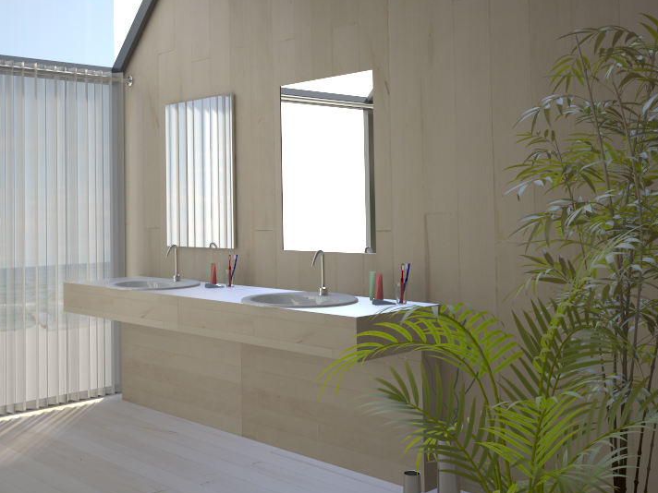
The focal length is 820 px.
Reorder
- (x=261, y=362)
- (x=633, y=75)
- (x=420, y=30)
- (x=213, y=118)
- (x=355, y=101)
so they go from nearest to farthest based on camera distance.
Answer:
1. (x=633, y=75)
2. (x=420, y=30)
3. (x=355, y=101)
4. (x=261, y=362)
5. (x=213, y=118)

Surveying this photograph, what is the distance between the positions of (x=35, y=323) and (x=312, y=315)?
88.5 inches

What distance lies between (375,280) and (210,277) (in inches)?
47.6

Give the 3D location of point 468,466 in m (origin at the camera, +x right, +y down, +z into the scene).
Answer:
(0.32, 0.51, 1.97)

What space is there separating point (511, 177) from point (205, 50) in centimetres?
219

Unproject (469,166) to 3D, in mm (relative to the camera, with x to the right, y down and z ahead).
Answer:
(592, -337, 3449)

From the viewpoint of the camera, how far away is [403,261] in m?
3.73

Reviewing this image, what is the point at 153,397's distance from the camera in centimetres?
498

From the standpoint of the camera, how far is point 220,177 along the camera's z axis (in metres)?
4.61

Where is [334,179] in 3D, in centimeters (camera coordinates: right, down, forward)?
(2, -33, 402)

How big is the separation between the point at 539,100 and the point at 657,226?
38.2 inches

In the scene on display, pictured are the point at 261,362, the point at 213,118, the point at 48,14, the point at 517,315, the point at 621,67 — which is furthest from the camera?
the point at 48,14

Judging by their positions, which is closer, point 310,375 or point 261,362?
point 310,375

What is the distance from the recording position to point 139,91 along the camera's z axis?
5223mm

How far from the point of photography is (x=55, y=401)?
5.00 m

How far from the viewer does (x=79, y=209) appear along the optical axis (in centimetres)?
509

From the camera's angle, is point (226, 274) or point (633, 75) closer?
point (633, 75)

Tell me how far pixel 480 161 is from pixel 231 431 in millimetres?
2054

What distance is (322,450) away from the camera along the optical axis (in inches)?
156

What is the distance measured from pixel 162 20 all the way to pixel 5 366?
228 centimetres

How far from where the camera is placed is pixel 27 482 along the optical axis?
370 cm

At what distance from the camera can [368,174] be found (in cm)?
386

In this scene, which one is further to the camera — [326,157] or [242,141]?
[242,141]
